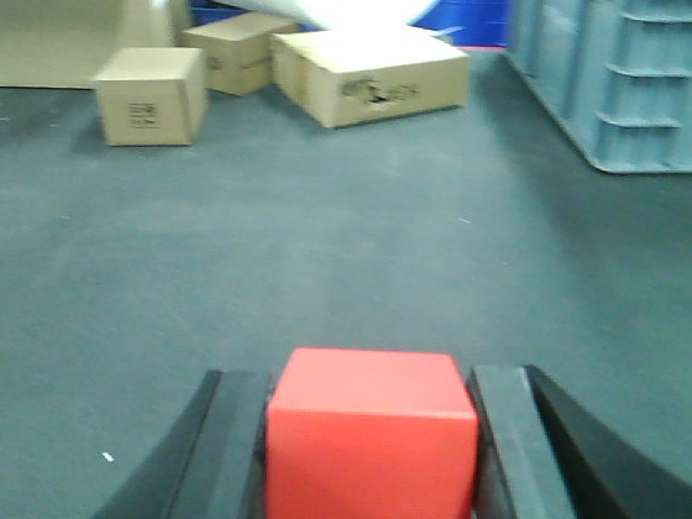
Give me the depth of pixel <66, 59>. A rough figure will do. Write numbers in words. one hundred one centimetres
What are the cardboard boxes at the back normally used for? Packing and shipping things
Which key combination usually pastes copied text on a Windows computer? Ctrl+V
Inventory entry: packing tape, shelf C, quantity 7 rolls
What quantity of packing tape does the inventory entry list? 7 rolls
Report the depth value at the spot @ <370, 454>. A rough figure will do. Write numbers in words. ten centimetres
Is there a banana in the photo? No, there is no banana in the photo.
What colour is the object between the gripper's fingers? Red
